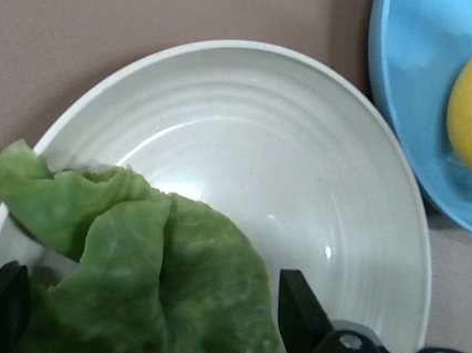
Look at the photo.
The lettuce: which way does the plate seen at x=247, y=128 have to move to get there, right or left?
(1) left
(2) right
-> (1) left
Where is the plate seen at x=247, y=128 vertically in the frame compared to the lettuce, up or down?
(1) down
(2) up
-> (2) up
